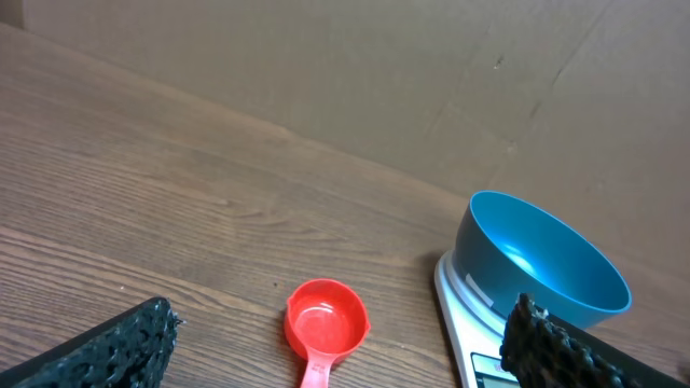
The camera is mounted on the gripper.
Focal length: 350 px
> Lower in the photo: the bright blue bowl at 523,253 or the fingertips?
the fingertips
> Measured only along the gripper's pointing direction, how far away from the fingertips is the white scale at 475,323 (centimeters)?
17.5 cm
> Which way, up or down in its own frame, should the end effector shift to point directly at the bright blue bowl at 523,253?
down
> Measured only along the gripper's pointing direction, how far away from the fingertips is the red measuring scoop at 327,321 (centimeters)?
13.5 cm
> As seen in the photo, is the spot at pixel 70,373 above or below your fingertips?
below
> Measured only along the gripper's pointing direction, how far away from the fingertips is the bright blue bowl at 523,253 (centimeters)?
28.0 cm
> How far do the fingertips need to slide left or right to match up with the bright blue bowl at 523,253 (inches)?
8.5 in right
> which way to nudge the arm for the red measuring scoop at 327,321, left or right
left
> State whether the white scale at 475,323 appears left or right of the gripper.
right
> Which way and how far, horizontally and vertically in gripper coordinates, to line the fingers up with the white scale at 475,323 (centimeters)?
12.5 cm right, 18.6 cm down
